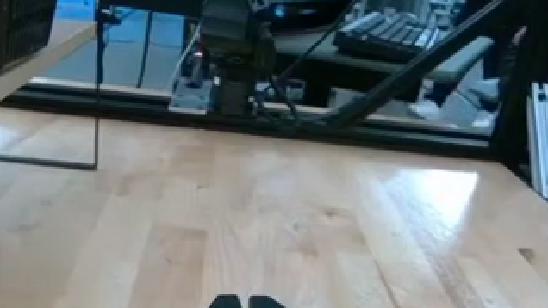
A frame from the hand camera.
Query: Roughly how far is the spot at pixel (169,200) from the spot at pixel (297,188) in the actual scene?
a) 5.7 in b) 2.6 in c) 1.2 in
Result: a
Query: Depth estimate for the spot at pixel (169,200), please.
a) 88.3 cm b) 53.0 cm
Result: b
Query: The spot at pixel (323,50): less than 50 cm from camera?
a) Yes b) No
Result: b
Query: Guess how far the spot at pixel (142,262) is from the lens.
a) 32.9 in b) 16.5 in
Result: b
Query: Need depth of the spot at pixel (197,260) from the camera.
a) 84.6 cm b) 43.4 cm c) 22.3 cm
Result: b
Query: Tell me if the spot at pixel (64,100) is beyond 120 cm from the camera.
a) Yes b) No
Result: b
